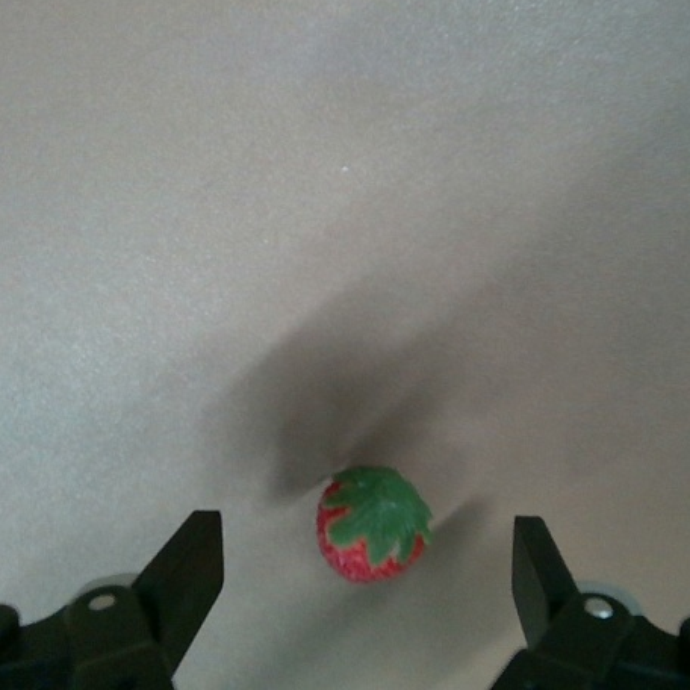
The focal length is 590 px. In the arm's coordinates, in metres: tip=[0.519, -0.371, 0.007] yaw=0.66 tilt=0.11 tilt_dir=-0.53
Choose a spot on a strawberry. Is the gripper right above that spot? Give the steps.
Strawberry: at (374, 516)
Going straight down, the gripper lands at: (367, 555)
Error right in the picture: about 0.003 m
Error up in the picture: about 0.018 m
Picture right, in the arm's axes = (cos(yaw), sin(yaw)) = (cos(0.66), sin(0.66)) = (0.790, 0.613)
Picture up, in the arm's axes = (-sin(yaw), cos(yaw)) = (-0.613, 0.790)
Move = error right * picture right + error up * picture up = 0.003 * (0.790, 0.613) + 0.018 * (-0.613, 0.790) = (-0.009, 0.016) m
Target = tip + move = (0.519, -0.371) + (-0.009, 0.016) = (0.510, -0.355) m
Distance to move = sqrt((-0.009)^2 + 0.016^2) = 0.018 m
Lined up (within 0.02 m)? 0.018 < 0.02, so yes
